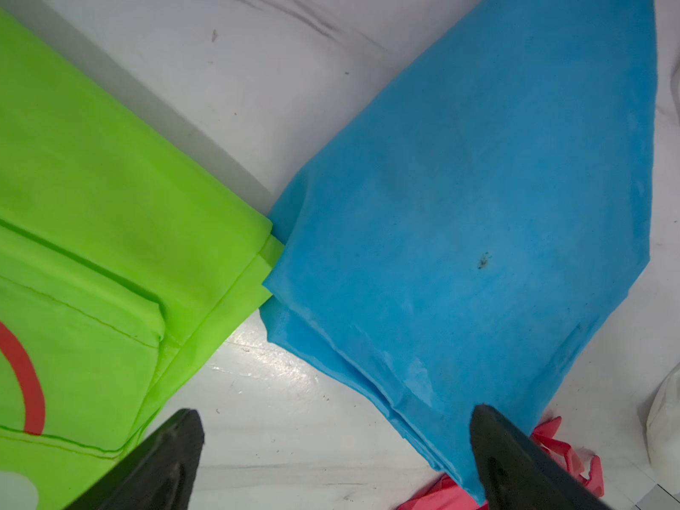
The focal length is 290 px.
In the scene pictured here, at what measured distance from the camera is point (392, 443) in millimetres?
243

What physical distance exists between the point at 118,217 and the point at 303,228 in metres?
0.073

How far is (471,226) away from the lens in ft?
0.559

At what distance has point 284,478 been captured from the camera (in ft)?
0.689

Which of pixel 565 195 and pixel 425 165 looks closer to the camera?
pixel 425 165

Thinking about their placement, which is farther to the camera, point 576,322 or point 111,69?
point 576,322

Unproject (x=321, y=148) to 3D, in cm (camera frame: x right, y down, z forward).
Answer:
(-0.9, -4.7, 13.5)

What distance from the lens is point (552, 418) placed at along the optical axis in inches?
13.07

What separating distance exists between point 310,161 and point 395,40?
0.207ft

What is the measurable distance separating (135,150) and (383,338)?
152 mm

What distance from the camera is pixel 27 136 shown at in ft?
0.277

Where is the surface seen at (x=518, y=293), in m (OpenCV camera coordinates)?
(0.124, 0.025, 0.210)

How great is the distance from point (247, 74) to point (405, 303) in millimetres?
136

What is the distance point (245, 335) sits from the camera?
15.6 cm

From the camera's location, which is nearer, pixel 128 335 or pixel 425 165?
pixel 128 335

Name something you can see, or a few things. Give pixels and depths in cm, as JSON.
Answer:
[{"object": "green raincoat", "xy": [37, 177], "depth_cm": 8.8}]

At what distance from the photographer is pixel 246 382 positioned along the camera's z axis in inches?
6.59

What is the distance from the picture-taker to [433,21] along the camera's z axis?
0.134 meters
